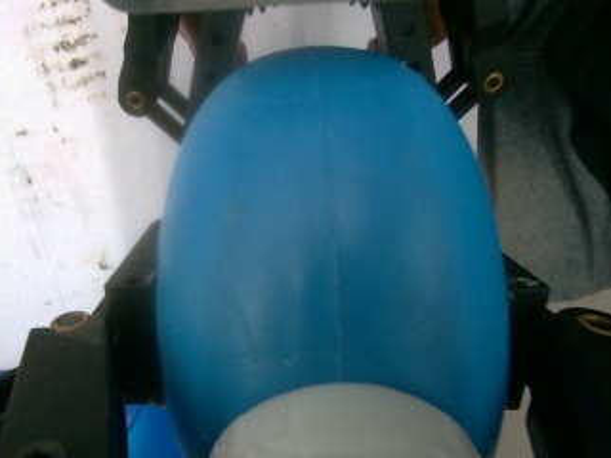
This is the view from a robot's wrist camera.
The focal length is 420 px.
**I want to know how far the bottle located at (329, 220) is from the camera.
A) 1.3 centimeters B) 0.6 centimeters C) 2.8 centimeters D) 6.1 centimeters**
D

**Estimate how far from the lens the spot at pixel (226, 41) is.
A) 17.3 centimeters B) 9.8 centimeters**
B

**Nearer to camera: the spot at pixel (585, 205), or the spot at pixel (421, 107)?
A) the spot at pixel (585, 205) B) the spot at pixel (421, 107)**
B

